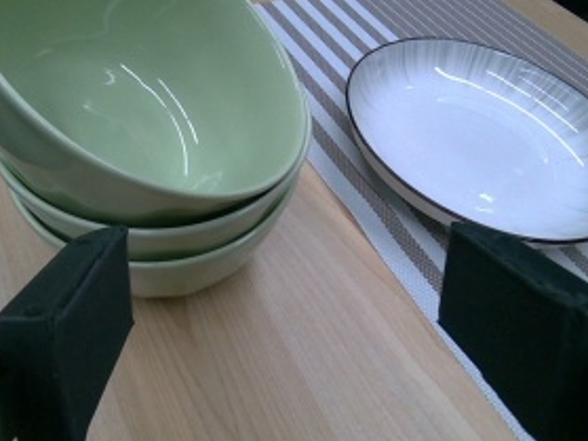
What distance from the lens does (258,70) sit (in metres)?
0.205

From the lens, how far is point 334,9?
412 mm

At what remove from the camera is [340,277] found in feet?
0.797

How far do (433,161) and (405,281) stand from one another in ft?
0.315

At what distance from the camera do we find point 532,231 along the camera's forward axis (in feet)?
0.901

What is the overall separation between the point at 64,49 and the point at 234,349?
150 mm

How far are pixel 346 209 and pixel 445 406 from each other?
11.3 centimetres

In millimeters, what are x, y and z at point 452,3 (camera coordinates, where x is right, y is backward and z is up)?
(151, -458, 210)

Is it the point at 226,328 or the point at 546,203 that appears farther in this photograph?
the point at 546,203

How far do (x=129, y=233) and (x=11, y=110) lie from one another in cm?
4.8

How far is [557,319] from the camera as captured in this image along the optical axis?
0.073 m

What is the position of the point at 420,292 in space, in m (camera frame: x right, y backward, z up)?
(0.065, -0.248, -0.038)

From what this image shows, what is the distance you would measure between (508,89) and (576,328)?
324 mm

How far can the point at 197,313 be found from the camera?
0.704 feet

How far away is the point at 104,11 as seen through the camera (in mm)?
189

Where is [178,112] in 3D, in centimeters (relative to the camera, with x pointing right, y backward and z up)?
(-5.6, -21.6, 5.2)

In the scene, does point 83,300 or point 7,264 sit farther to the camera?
point 7,264

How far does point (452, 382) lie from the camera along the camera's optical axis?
0.725 feet

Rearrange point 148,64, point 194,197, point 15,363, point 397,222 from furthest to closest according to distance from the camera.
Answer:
point 397,222 > point 148,64 > point 194,197 > point 15,363

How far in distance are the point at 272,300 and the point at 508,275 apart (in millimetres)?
155

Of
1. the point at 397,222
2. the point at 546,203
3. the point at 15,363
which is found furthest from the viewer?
the point at 546,203

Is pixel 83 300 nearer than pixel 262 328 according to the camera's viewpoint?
Yes

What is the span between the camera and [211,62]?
8.27 inches
